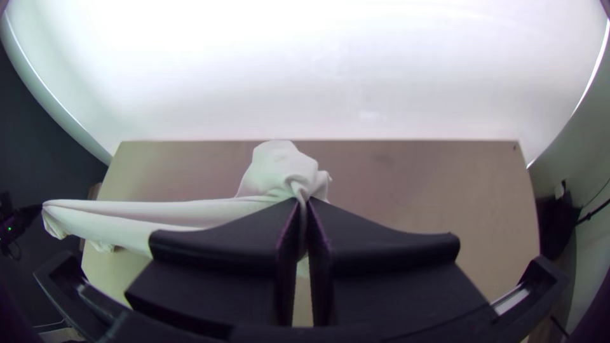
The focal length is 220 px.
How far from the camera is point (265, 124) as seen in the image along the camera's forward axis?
17.38 inches

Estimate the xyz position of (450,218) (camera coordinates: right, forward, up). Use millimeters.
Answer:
(224, 266, -113)

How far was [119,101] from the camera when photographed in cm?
43.3

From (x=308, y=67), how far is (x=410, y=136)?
225 millimetres

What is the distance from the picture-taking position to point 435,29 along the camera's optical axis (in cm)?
22.5

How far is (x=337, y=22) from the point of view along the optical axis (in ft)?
0.827

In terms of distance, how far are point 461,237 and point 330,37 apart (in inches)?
13.91

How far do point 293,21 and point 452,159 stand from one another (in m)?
0.338

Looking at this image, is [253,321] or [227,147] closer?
[253,321]

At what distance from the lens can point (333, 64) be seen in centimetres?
30.9

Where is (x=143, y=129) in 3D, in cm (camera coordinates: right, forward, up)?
(-48.3, 52.9, 4.8)

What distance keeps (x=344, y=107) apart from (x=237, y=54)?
0.201 metres

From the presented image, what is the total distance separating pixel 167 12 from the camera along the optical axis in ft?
0.802

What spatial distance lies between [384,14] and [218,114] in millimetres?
367

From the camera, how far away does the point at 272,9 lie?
24.6cm

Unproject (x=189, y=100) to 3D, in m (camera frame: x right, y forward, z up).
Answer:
(-0.243, 0.411, 0.095)

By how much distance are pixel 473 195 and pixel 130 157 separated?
0.886m

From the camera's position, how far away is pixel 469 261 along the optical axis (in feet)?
0.717

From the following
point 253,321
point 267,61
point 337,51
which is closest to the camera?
point 253,321

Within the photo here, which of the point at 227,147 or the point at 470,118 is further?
the point at 227,147

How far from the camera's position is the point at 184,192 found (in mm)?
415

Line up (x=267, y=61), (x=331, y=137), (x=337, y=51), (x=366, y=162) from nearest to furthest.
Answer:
(x=337, y=51) → (x=267, y=61) → (x=366, y=162) → (x=331, y=137)

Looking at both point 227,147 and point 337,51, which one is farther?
point 227,147
